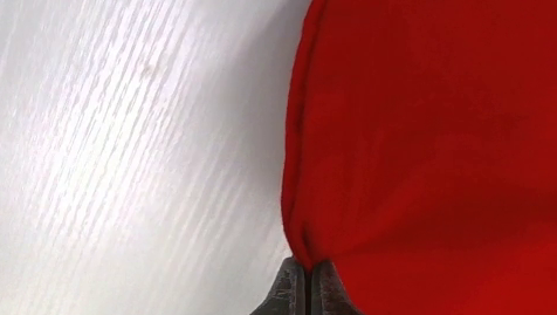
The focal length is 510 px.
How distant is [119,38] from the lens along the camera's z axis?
186mm

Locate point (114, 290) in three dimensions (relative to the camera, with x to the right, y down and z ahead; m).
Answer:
(-0.069, 0.056, 0.213)

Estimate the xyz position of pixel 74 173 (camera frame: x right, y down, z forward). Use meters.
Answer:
(-0.077, 0.007, 0.197)

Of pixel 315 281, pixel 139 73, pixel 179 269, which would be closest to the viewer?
pixel 315 281

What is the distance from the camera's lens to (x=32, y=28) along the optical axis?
0.183 m

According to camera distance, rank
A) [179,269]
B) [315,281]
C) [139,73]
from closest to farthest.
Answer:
[315,281]
[139,73]
[179,269]

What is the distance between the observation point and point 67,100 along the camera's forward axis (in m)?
0.190

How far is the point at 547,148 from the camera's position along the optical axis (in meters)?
0.198

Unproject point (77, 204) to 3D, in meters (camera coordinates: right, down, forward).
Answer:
(-0.078, 0.019, 0.201)

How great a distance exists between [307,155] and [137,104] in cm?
6.5

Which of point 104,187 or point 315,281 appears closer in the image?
point 315,281

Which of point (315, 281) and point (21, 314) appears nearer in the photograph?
point (315, 281)

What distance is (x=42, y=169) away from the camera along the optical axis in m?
0.196

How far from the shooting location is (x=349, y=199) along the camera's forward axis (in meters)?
0.196

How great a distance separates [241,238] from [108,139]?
0.065 meters

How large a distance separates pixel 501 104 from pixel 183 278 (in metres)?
0.147

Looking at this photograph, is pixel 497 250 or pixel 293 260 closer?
pixel 293 260

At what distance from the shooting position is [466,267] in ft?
0.677

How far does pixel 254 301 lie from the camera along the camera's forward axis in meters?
0.220

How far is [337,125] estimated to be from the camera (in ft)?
0.631

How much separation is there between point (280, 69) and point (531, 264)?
0.135m

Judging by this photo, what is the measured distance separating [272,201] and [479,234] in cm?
8.7
